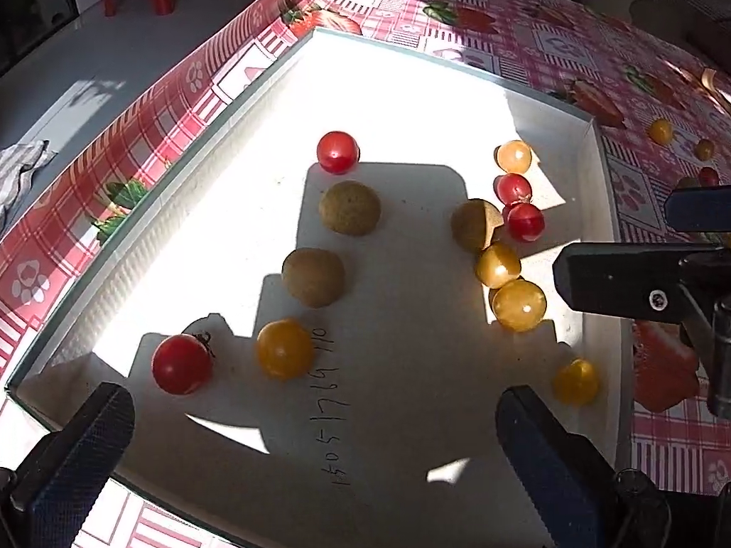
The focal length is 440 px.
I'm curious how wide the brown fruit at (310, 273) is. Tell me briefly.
Roughly 1 inch.
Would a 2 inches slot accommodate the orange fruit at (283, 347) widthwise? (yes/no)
Yes.
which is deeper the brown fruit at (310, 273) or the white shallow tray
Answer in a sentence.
My answer is the brown fruit.
